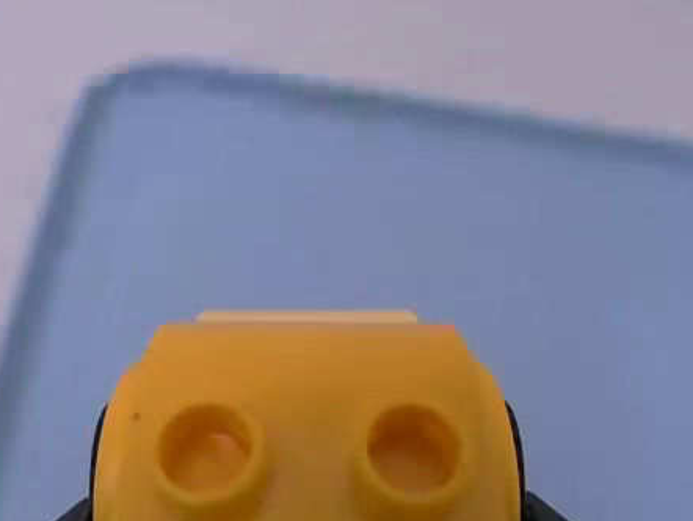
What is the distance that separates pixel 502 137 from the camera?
10.17 inches

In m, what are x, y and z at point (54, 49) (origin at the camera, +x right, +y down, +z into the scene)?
(-0.114, -0.082, 0.238)

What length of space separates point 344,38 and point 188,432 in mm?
232

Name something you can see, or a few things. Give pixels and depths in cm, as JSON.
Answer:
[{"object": "studded yellow block", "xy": [312, 465], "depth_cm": 7.0}]

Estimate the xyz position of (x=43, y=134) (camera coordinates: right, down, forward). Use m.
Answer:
(-0.109, -0.045, 0.217)

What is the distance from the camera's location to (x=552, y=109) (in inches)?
10.68

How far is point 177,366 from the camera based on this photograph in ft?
0.254

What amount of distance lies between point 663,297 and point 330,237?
0.125 meters

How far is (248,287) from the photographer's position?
201 millimetres

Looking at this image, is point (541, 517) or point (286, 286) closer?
point (541, 517)

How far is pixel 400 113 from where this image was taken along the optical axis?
254 mm

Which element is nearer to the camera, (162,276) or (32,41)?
(162,276)

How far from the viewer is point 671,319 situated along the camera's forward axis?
227 millimetres

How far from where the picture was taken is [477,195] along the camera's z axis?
0.240m

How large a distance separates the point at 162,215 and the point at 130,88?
0.059m

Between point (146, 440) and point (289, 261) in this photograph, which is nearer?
point (146, 440)

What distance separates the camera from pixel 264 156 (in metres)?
0.230

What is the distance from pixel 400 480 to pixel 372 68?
218 millimetres
